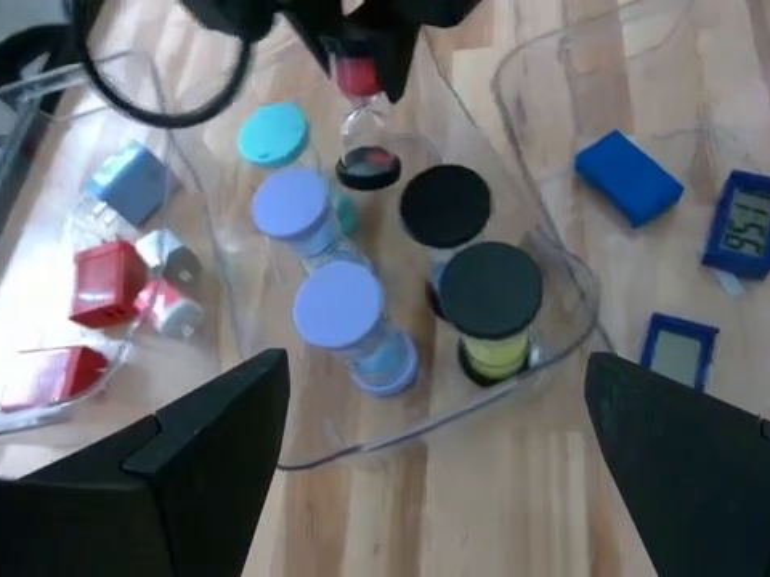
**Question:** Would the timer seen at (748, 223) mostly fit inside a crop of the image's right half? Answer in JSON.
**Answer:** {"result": "yes"}

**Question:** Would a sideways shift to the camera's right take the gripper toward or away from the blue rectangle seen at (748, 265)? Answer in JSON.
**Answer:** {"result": "toward"}

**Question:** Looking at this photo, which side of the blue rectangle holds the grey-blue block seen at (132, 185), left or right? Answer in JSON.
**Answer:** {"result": "left"}

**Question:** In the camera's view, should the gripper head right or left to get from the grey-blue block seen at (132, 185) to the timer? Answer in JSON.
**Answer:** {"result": "right"}

